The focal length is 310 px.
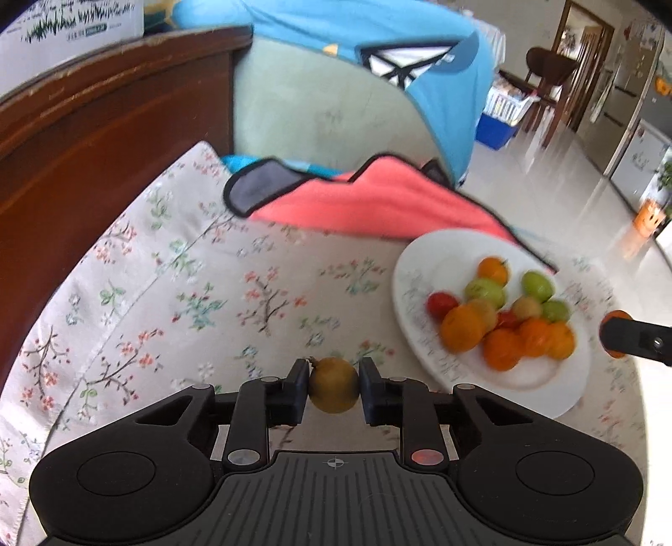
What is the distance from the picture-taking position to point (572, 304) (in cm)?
26.0

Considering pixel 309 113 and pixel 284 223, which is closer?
pixel 284 223

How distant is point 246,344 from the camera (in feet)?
0.670

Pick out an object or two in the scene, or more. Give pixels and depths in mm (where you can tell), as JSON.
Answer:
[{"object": "white plate", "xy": [424, 256], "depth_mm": 273}, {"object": "floral cloth", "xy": [189, 294], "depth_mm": 225}, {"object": "small brown-yellow round fruit", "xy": [334, 391], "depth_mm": 123}, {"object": "dark wooden board", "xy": [84, 139]}]

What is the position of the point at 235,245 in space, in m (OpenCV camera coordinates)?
(-0.090, -0.040, 0.269)

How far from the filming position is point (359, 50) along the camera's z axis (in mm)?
271

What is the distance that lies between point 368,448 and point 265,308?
0.398ft

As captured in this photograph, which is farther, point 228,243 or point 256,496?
point 228,243

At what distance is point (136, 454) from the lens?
0.175ft

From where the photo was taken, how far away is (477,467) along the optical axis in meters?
0.053

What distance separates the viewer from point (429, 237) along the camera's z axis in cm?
28.7

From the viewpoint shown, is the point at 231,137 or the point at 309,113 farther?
the point at 231,137

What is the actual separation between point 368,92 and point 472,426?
1.160 ft

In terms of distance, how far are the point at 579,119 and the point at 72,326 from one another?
4.667m

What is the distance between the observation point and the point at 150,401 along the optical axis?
0.546 ft

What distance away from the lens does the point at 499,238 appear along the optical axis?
11.98 inches

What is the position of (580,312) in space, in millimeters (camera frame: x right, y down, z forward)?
(278, 25, 278)

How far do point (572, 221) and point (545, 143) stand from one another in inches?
44.61
